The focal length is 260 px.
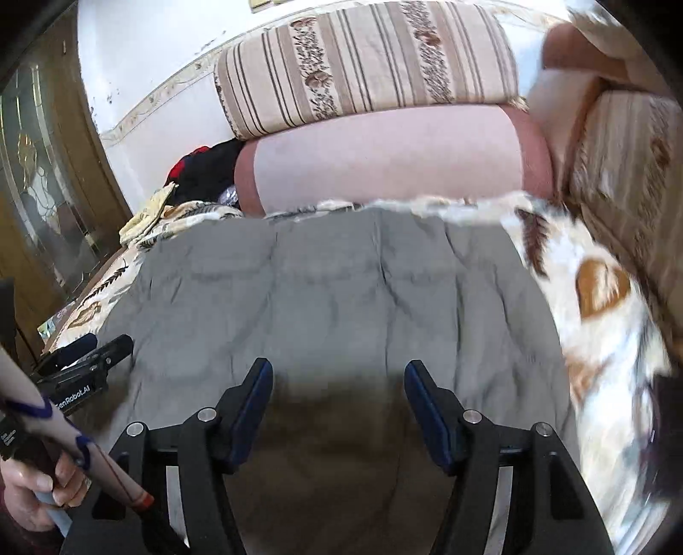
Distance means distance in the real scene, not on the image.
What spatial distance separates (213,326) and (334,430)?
112 millimetres

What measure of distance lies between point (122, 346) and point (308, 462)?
0.186m

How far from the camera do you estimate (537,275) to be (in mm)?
278

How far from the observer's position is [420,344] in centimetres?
14.8

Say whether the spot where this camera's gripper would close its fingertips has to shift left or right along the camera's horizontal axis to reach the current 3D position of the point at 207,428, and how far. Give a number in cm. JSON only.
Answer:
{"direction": "left", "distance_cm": 3.9}

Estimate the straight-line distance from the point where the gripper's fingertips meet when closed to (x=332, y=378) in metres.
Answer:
0.014

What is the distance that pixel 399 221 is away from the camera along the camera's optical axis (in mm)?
229

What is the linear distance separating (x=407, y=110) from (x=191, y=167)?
72.4cm

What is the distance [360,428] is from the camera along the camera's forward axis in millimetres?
121

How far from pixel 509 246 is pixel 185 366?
0.293 meters

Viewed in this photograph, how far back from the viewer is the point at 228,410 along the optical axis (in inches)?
2.95

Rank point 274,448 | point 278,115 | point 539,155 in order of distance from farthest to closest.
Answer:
point 278,115 > point 539,155 > point 274,448

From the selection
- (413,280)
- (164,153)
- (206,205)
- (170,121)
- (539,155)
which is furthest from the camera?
(164,153)

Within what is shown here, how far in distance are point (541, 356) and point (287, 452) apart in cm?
16.2

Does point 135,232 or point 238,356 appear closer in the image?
point 238,356

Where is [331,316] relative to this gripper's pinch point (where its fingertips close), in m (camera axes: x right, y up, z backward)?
(-0.005, 0.023, -0.038)

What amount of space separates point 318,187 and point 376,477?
0.564 metres

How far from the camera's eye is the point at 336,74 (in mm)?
446

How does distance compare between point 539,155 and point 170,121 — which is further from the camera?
point 170,121

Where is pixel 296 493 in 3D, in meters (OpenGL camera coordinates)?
(-0.021, -0.100, -0.104)

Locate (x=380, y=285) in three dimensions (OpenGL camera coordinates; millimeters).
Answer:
(30, 7, -182)

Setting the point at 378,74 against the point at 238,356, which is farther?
the point at 378,74

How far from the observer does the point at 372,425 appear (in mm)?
122

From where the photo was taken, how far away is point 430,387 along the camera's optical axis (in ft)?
0.293

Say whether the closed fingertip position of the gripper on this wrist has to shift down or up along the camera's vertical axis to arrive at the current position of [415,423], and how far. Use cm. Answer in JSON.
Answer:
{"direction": "down", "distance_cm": 3.0}

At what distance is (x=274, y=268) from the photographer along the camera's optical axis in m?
0.212

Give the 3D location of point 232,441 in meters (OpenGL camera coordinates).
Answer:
(-0.030, -0.042, -0.063)
